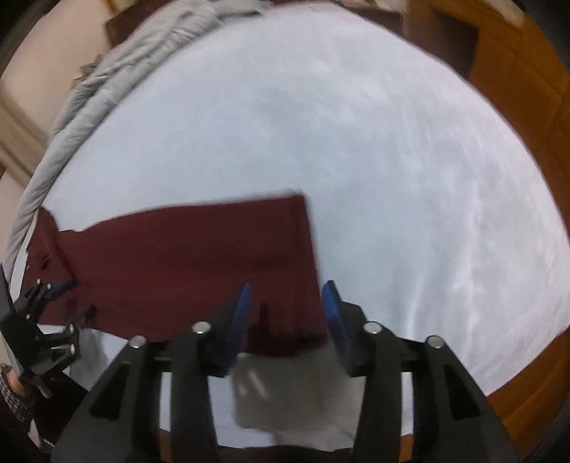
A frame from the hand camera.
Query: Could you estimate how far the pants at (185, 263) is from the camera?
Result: 19.3 cm
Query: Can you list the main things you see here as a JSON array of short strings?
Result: ["dark red garment", "white sheet", "black gripper fingers", "wooden surface"]
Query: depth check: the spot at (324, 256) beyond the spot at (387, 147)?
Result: No
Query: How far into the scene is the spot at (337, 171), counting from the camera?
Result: 22.0 cm
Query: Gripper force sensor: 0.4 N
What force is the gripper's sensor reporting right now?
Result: 0.4 N
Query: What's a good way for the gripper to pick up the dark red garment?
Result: Pinch a fold of the fabric gently and lift slowly.
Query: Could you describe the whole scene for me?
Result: A dark red piece of clothing lies spread out on a large white sheeted surface that looks like a bed. Black gripper fingers with silvery screws reach in from the bottom, and another dark mechanical part is visible at the left edge. Brown wood shows at the right side.
